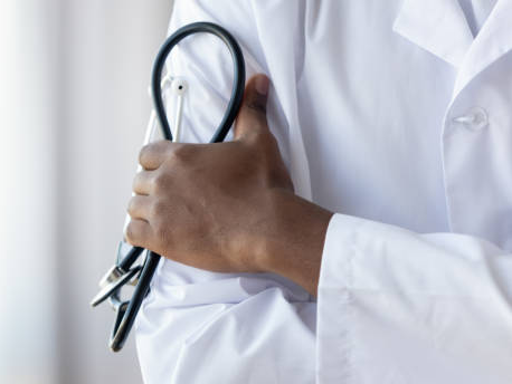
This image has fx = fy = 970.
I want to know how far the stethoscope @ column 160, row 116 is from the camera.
73.9 cm.
